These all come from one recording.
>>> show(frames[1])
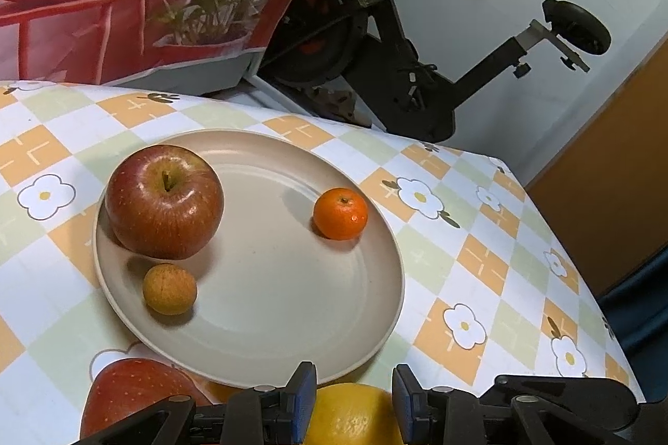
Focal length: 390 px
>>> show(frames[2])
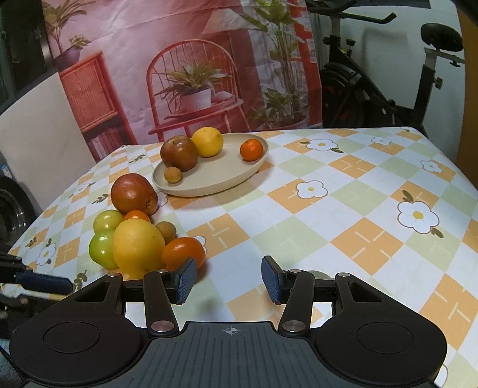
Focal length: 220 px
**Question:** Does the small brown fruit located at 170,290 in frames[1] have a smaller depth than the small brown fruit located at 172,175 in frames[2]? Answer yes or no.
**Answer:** yes

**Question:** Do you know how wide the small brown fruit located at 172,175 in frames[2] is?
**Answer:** roughly 2.9 cm

